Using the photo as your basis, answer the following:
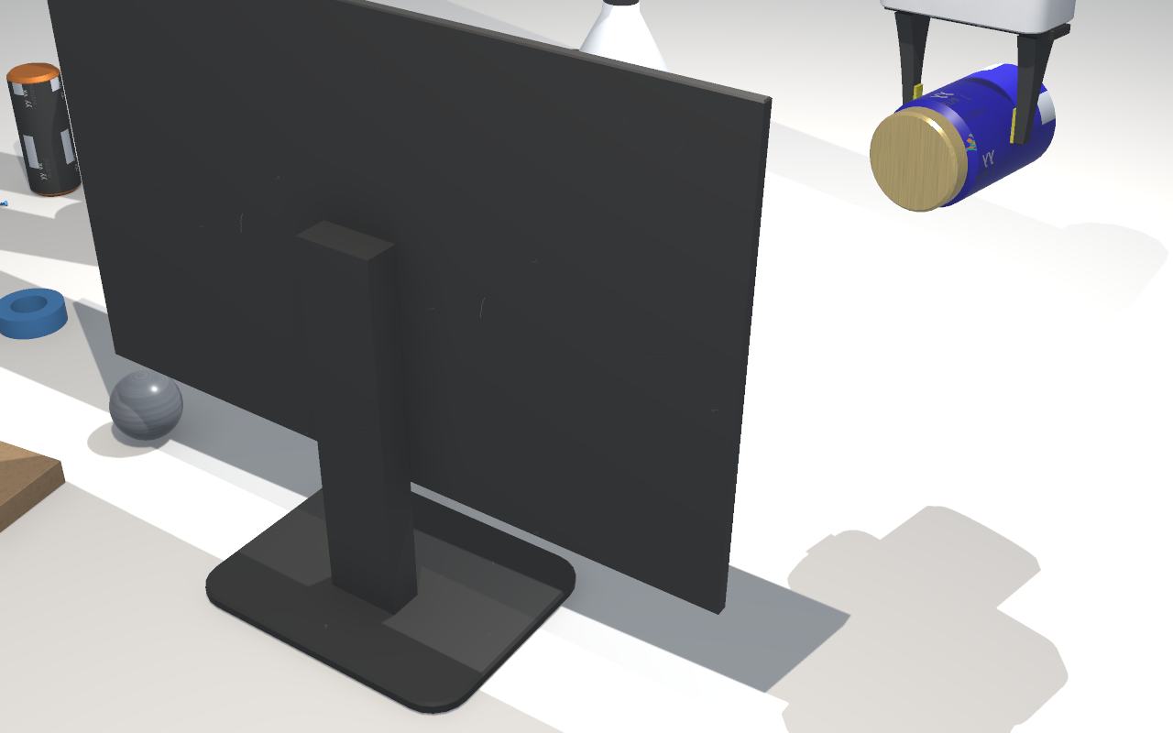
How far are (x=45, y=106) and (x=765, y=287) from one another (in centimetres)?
76.5

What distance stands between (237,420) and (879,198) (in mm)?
754

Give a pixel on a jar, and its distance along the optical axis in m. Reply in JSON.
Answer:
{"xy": [957, 140], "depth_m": 0.845}

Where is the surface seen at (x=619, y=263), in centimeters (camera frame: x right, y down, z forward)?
(1.7, -5.4, 72.6)

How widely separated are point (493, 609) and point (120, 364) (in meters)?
0.470

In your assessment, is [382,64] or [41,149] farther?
[41,149]

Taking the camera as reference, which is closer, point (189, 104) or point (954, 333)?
point (189, 104)

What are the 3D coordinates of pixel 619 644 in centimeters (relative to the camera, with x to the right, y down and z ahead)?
(2.2, 18.6, 93.2)

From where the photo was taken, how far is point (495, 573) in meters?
0.976

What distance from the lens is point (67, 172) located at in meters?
1.488

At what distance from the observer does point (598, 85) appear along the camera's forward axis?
68.3cm

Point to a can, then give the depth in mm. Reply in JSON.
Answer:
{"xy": [44, 128], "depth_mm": 1452}

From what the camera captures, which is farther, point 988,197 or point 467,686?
point 988,197

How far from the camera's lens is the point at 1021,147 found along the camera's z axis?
88.6cm

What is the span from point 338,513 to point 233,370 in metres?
0.130

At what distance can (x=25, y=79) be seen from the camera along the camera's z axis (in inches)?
56.08

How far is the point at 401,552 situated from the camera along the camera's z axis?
0.921 m

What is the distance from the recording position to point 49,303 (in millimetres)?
1265

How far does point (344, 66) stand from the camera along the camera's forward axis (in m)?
0.772
